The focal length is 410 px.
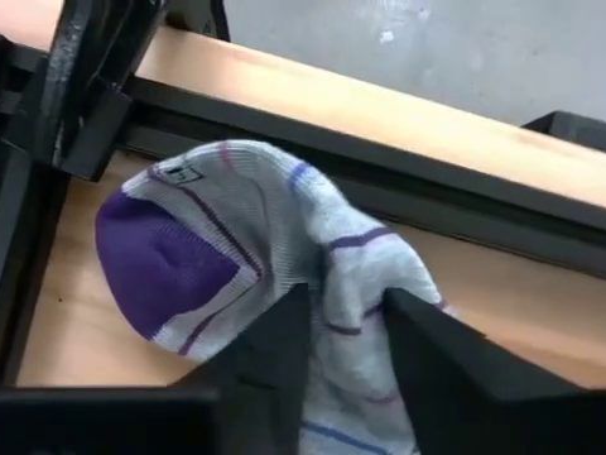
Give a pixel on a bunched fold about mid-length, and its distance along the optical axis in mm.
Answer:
(349, 340), 104 mm

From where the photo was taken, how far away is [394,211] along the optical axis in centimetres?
13.1

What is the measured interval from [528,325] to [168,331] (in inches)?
4.85

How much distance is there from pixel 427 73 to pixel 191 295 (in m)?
0.850

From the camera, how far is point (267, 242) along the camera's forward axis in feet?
0.380

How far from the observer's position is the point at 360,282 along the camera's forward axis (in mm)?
102

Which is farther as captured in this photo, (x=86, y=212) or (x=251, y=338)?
(x=86, y=212)

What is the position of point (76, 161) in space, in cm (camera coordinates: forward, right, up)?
(11.0, -6.1, 1.8)

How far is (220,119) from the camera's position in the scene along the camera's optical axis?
0.405ft

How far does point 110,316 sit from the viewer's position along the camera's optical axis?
135 mm

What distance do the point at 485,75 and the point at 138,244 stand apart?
2.973ft

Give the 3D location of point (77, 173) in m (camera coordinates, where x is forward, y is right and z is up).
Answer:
(0.111, -0.061, 0.014)

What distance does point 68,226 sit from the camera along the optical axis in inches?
5.32

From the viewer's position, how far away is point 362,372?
10.5cm

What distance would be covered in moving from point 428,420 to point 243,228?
0.067 m

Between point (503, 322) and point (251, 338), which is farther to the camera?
point (503, 322)

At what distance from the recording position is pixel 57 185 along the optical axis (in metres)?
0.129

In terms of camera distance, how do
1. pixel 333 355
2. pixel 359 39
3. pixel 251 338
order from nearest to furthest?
pixel 251 338 → pixel 333 355 → pixel 359 39
